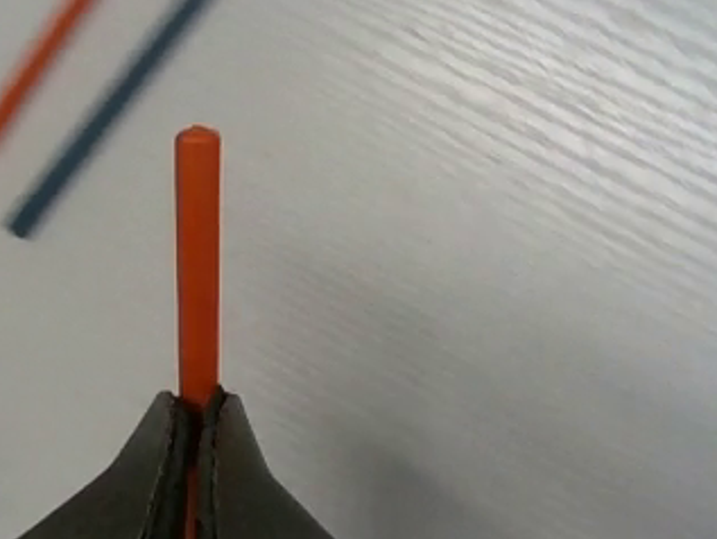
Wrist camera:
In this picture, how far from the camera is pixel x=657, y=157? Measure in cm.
about 23.3 centimetres

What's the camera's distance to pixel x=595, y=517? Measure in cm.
about 23.6 centimetres

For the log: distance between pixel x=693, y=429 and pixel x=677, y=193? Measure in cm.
about 5.9 centimetres

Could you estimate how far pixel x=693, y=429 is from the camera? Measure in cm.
about 23.2 centimetres

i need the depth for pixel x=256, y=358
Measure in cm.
about 25.5 centimetres

